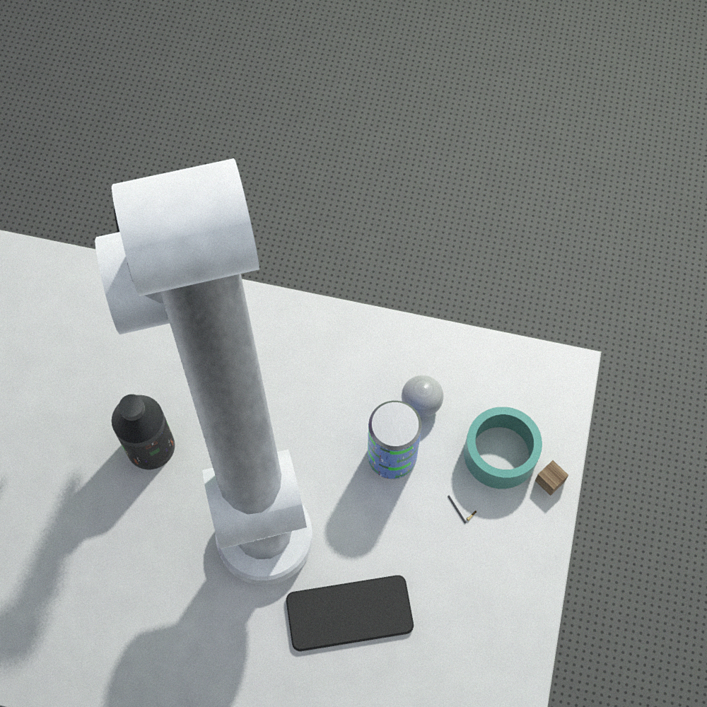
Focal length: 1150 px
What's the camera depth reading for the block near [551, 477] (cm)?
It's 149 centimetres away.
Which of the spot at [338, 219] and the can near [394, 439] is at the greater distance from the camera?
The spot at [338, 219], it's more distant.
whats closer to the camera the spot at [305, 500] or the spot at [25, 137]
The spot at [305, 500] is nearer the lens.
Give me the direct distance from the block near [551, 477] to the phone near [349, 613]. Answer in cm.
The distance is about 31 centimetres.
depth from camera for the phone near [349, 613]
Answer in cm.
Maybe 144 centimetres.
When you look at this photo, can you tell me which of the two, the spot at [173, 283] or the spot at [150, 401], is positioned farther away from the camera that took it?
The spot at [150, 401] is farther.
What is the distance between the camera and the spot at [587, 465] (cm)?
About 242 centimetres.
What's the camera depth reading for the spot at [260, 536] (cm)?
130 centimetres or so.
